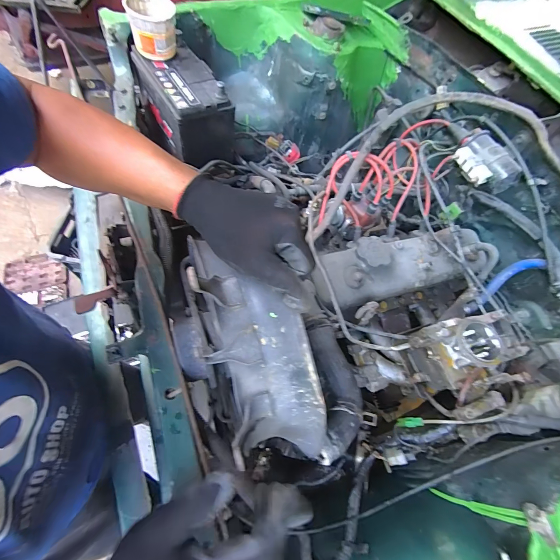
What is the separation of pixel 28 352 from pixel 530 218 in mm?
778

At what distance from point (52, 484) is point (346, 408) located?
331 millimetres

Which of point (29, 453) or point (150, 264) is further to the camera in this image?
point (150, 264)

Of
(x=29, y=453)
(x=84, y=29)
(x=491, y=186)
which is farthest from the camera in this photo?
(x=84, y=29)

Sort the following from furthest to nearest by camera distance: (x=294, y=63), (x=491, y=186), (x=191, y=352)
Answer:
(x=294, y=63), (x=491, y=186), (x=191, y=352)

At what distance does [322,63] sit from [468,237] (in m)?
0.51

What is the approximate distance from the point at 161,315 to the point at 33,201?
2.02m

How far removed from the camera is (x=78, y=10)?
4.521ft

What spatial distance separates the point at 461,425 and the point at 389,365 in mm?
141

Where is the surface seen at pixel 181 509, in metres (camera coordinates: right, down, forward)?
(-0.075, 0.175, 0.227)

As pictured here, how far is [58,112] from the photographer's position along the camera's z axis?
0.963 ft

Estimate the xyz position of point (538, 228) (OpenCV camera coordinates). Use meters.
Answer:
(0.466, -0.092, 0.567)

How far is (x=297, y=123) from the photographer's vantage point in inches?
32.66

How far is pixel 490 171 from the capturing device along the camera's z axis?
1.854 ft

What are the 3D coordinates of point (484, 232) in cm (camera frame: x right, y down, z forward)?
(45.4, -10.4, 69.7)

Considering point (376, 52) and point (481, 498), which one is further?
point (376, 52)

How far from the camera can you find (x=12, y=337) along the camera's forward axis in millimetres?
237

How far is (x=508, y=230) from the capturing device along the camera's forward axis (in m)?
0.65

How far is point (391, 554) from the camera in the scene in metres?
0.46

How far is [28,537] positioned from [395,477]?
543 millimetres

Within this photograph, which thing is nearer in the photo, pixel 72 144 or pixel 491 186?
pixel 72 144

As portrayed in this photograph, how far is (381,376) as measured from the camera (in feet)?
1.85

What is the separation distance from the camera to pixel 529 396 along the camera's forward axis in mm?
483
